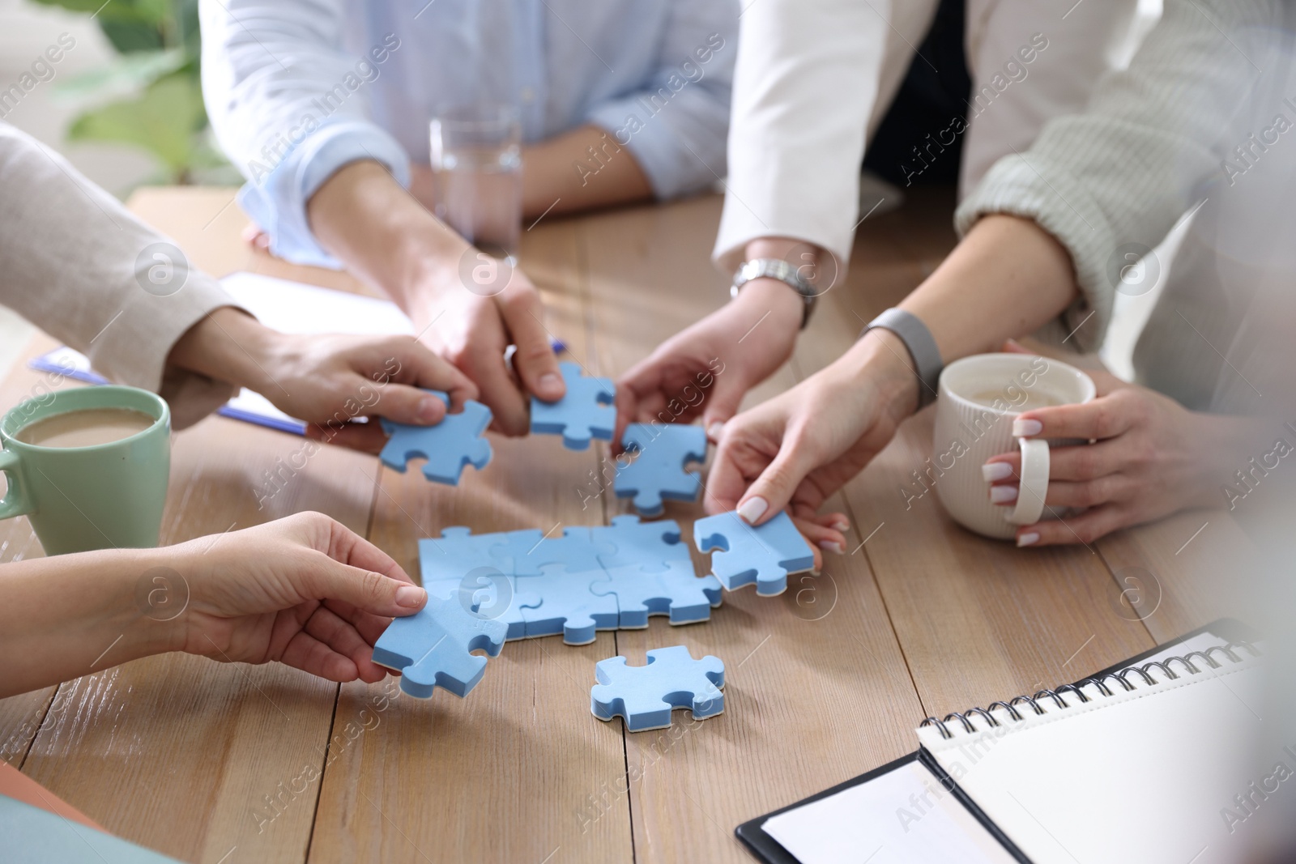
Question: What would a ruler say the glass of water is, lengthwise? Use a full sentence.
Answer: The longest measurement of the glass of water is around 4.7 inches.

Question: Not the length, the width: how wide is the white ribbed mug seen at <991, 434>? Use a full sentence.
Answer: A grasp on the white ribbed mug seen at <991, 434> requires a jaw opening of about 3.4 inches.

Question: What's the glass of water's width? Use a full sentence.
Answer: To fit around the glass of water, the fingers should spread 2.7 inches.

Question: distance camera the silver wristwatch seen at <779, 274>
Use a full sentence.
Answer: The distance from the camera to the silver wristwatch seen at <779, 274> is 39.3 inches.

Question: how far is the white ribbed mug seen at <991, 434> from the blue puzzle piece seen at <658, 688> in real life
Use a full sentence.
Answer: Measured in 3D, the distance from the blue puzzle piece seen at <658, 688> to the white ribbed mug seen at <991, 434> is 9.6 inches.

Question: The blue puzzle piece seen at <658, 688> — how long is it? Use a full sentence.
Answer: Physically, the blue puzzle piece seen at <658, 688> is about 2.6 inches in length.

